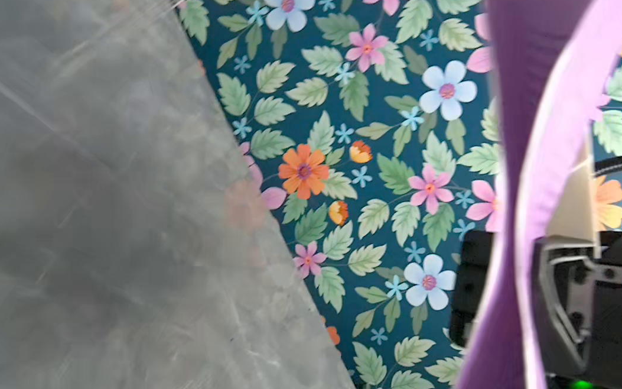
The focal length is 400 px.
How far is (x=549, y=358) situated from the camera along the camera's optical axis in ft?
0.592

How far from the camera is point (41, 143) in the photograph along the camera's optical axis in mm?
278

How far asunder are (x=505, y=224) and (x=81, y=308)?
0.793ft

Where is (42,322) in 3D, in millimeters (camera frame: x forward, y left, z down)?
(219, 142, 64)

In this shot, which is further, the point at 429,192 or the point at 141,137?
the point at 429,192

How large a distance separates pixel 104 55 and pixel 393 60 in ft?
1.369

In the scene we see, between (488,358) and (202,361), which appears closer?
(488,358)

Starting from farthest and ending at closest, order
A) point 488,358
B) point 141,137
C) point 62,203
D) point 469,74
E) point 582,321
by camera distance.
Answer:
point 469,74, point 141,137, point 62,203, point 582,321, point 488,358

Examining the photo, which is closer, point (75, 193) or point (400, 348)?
point (75, 193)

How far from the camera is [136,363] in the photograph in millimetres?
262

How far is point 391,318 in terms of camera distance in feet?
2.184

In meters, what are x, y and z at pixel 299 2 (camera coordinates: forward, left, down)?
(0.667, 0.017, -0.297)

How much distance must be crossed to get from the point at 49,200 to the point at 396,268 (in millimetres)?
517

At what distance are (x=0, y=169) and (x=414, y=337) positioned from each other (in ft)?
1.976

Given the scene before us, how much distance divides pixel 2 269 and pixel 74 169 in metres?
0.097

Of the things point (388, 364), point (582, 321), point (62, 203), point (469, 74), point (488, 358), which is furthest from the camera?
point (388, 364)

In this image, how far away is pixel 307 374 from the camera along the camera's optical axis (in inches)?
19.20

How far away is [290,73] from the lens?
67.8cm

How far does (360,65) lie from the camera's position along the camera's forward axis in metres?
0.652

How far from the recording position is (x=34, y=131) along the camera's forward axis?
0.277 metres

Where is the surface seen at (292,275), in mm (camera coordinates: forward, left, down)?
(584, 26, 113)

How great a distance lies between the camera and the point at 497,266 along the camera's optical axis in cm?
11.4

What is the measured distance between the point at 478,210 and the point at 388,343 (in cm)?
26.2
